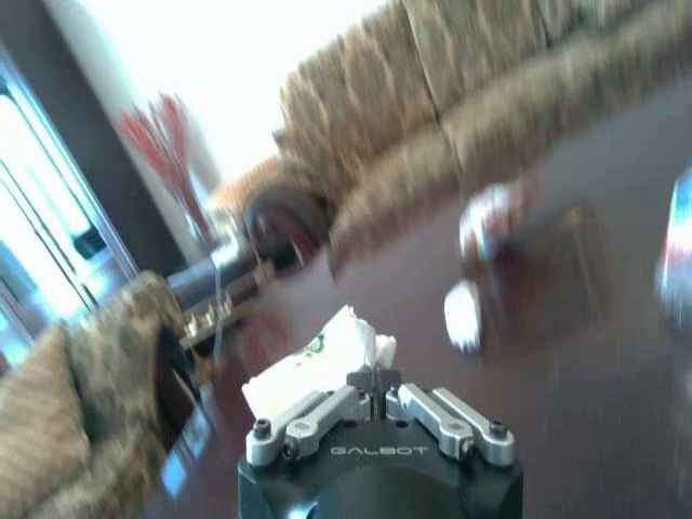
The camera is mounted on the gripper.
> Where along the depth axis is the point at (120,484), counting from the camera in cm?
83.2
> Out of the point at (201,48) and the point at (114,407), which is closer in?
point at (114,407)
> Along the viewing direction, how far away is the point at (235,403) in cm?
59.6
